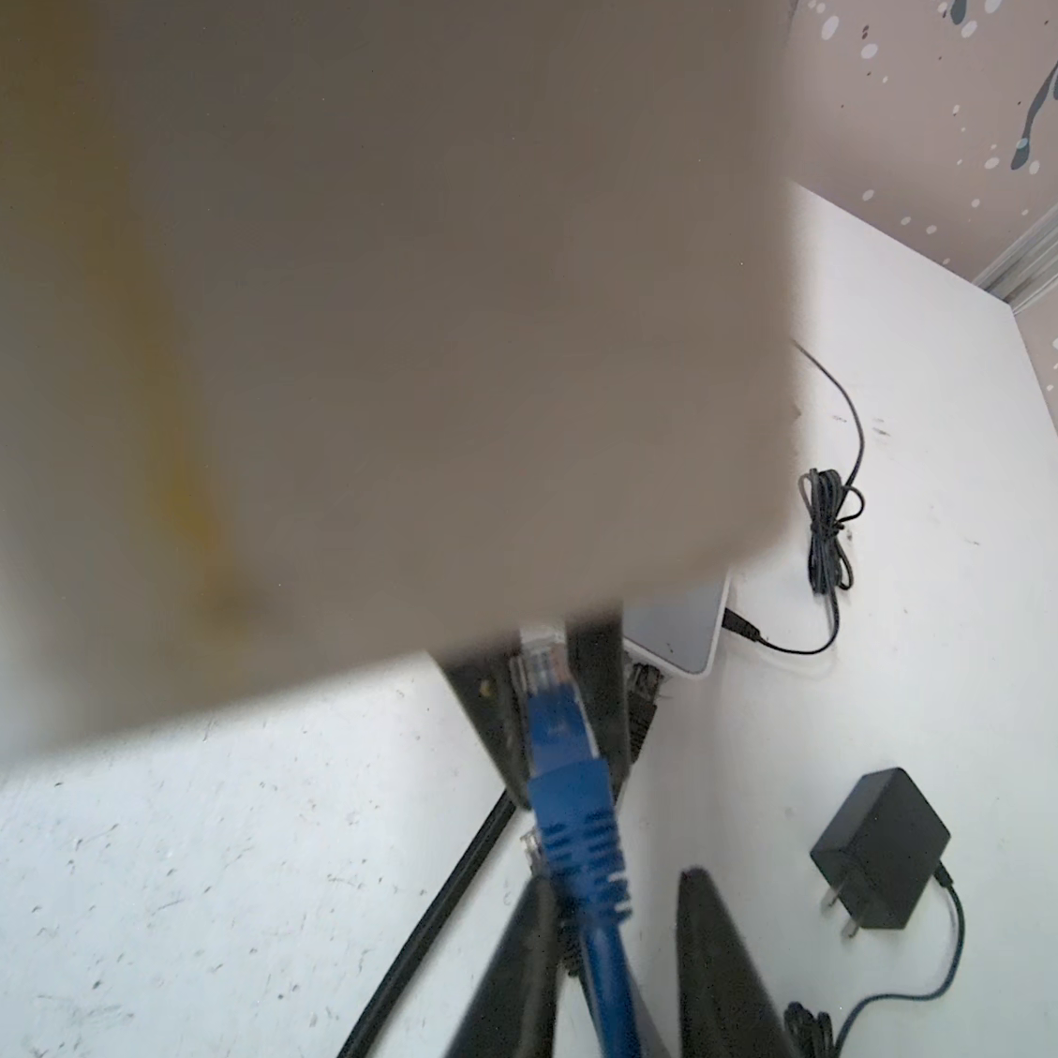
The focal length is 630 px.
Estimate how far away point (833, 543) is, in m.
0.321
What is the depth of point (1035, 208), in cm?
60.6
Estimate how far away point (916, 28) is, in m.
0.496
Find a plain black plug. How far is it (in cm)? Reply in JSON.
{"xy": [877, 854], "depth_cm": 24.8}
